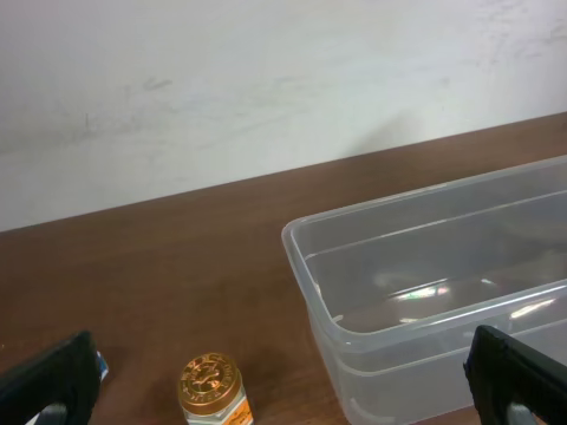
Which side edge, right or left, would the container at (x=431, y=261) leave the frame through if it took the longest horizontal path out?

left

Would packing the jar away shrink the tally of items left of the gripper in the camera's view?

yes

